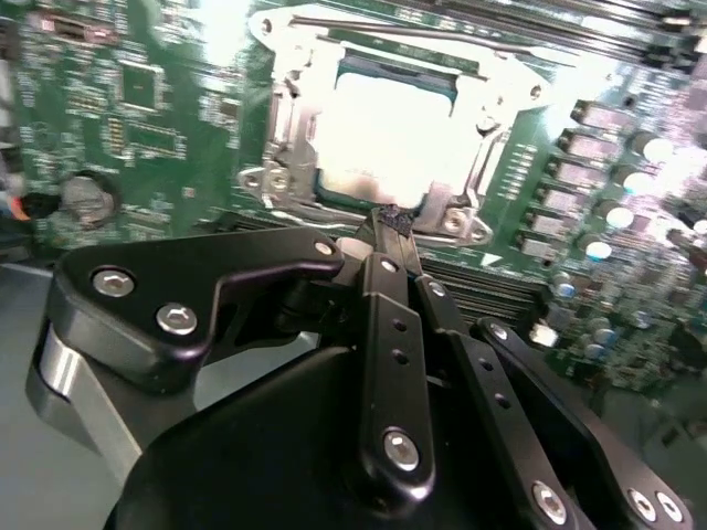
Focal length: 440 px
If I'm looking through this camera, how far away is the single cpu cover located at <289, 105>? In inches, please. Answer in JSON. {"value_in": 6.0}
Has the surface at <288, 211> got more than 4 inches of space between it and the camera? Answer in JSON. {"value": true}
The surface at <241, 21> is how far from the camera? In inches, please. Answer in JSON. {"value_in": 5.8}
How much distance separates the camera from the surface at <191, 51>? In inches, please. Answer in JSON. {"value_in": 6.0}
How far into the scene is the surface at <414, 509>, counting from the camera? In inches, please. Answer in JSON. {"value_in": 2.4}
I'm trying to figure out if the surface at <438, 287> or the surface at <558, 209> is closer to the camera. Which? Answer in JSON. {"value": "surface at <438, 287>"}
